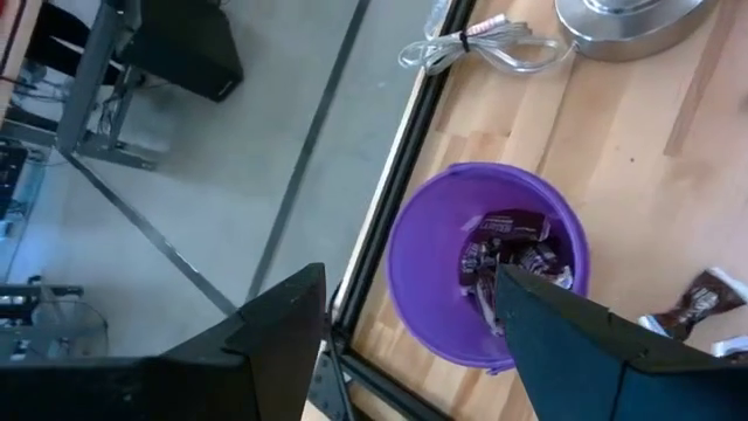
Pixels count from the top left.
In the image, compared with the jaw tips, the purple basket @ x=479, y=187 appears higher.
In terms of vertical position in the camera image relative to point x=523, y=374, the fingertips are further up.
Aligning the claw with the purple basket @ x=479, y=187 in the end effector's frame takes 8cm right and 3cm down.
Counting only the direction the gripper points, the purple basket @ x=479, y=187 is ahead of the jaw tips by 21cm.
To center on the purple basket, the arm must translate right.
